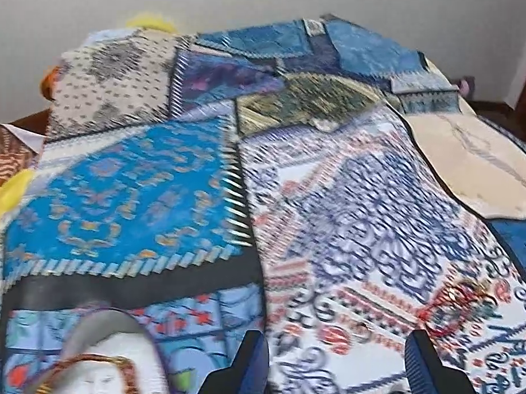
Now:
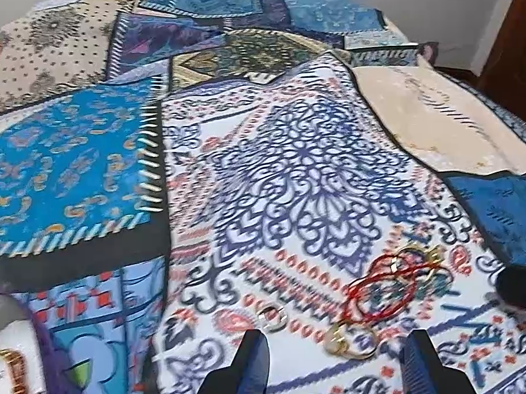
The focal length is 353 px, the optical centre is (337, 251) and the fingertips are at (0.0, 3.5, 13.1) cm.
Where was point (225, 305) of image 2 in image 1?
[325, 322]
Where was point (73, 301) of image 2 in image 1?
[173, 318]
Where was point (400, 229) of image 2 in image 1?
[455, 266]
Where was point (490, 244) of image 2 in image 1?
[525, 278]
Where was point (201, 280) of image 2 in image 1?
[304, 303]
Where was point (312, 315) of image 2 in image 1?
[392, 331]
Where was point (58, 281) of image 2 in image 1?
[154, 300]
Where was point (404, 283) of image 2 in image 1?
[460, 308]
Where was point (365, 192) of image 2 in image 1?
[428, 236]
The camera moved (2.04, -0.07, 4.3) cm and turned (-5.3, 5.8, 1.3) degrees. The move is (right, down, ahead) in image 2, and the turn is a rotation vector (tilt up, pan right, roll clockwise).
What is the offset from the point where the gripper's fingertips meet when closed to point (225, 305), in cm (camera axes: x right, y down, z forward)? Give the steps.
Same point in image 1: (325, 322)
Lens distortion: too large to triangulate
Depth by eye ≈ 12.9 cm
Right of the camera ≈ -4.3 cm
Down from the camera ≈ 2.1 cm
From the fingertips = (right, down, depth) - fingertips = (-4.3, 2.1, 12.9) - (0.0, 3.5, 13.1) = (-4.3, -1.4, -0.2) cm
Would closing now pinch that exact spot? maybe
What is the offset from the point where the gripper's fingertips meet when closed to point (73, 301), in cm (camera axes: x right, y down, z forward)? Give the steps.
Same point in image 1: (173, 318)
Lens distortion: too large to triangulate
Depth by eye ≈ 15.0 cm
Right of the camera ≈ -14.3 cm
Down from the camera ≈ 2.7 cm
From the fingertips = (right, down, depth) - fingertips = (-14.3, 2.7, 15.0) - (0.0, 3.5, 13.1) = (-14.3, -0.8, 1.9) cm
Would closing now pinch that exact spot? no
